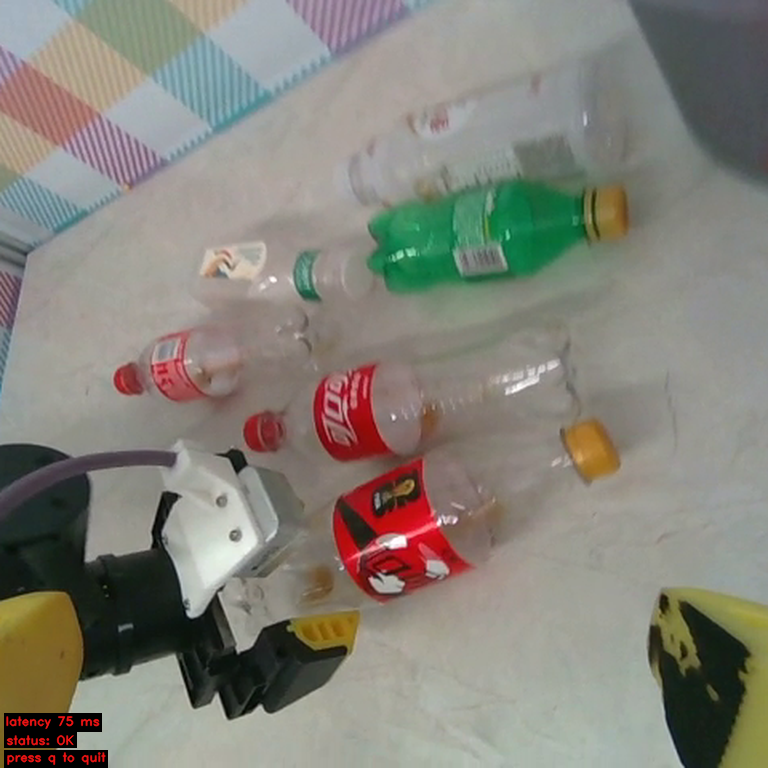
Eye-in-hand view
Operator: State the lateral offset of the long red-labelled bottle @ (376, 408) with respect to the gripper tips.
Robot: right 1.2 centimeters
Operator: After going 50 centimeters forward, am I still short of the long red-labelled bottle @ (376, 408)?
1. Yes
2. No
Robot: 2
